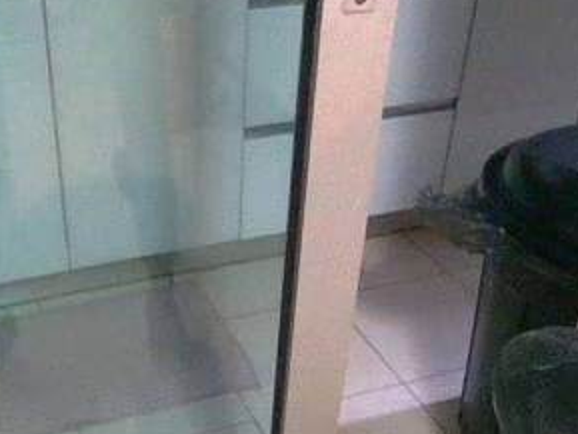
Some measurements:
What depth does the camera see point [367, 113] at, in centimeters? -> It's roughly 59.4 cm from the lens.
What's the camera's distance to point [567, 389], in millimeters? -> Point [567, 389] sits about 92 mm away.
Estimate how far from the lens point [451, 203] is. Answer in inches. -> It's about 43.1 in away.
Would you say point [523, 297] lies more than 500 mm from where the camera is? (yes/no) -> yes
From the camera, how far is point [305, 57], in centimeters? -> About 57.0 cm from the camera.
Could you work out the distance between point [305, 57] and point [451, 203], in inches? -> ~22.3 in
